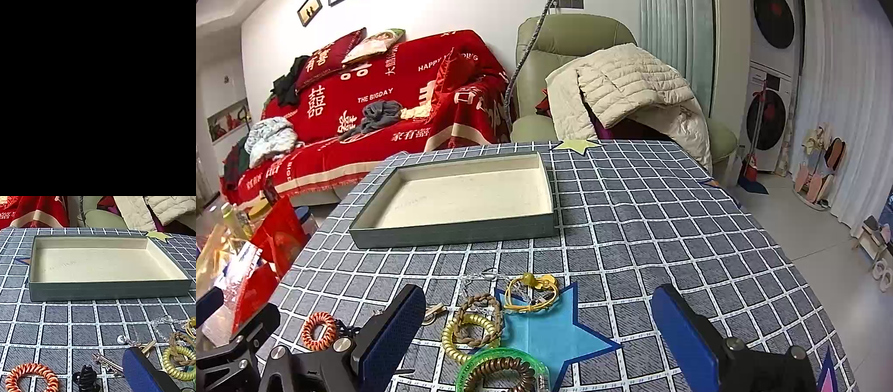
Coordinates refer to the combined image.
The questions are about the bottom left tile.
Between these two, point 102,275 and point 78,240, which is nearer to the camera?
point 102,275

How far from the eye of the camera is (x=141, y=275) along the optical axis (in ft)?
1.40

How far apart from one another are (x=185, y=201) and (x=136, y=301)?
26.41 inches

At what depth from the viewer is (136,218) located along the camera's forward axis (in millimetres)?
881

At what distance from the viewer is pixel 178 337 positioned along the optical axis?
29.2cm

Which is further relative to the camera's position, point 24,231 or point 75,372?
point 24,231

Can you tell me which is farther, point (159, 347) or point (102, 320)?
point (102, 320)

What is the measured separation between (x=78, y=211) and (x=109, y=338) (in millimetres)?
1749

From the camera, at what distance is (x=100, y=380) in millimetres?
227

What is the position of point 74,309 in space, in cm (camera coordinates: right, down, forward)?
(-3.6, 2.4, 32.0)

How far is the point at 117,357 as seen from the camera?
10.09 inches

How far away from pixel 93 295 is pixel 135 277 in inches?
4.58

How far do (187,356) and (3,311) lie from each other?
273mm

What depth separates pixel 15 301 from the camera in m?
0.32

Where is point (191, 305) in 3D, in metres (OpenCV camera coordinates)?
(0.174, 0.021, 0.367)

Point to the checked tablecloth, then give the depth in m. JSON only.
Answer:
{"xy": [17, 327], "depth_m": 0.273}

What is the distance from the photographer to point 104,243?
0.52m

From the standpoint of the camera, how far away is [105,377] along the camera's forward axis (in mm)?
231
